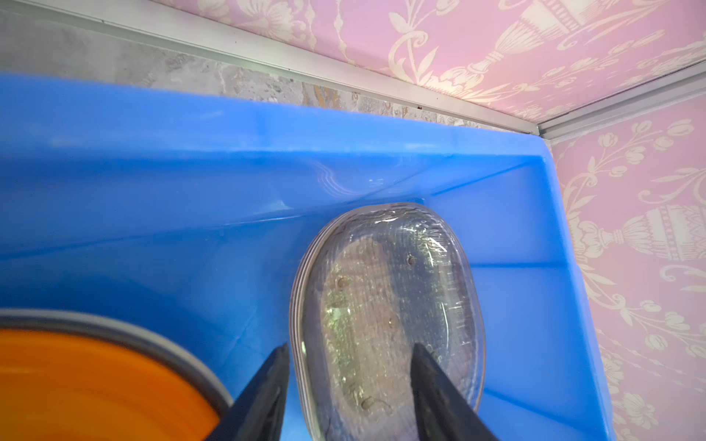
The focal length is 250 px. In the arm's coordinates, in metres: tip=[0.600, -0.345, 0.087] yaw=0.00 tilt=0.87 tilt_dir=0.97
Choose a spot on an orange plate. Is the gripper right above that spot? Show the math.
Orange plate: at (76, 381)
Going straight down, the gripper lands at: (307, 339)
Error right in the picture ≈ -0.076 m
Error up in the picture ≈ 0.003 m
Picture right, in the arm's axes = (cos(yaw), sin(yaw)) = (cos(0.00), sin(0.00)) = (1.000, 0.000)
Picture up, in the arm's axes = (-sin(yaw), cos(yaw)) = (0.000, 1.000)
Move = error right * picture right + error up * picture up = -0.076 * (1.000, 0.000) + 0.003 * (0.000, 1.000) = (-0.076, 0.003) m
New position = tip + move = (0.600, -0.345) + (-0.076, 0.003) = (0.524, -0.342) m
Length of the move = sqrt((-0.076)^2 + 0.003^2) = 0.076 m
Lined up (within 0.02 m)? 0.076 >= 0.02, so no
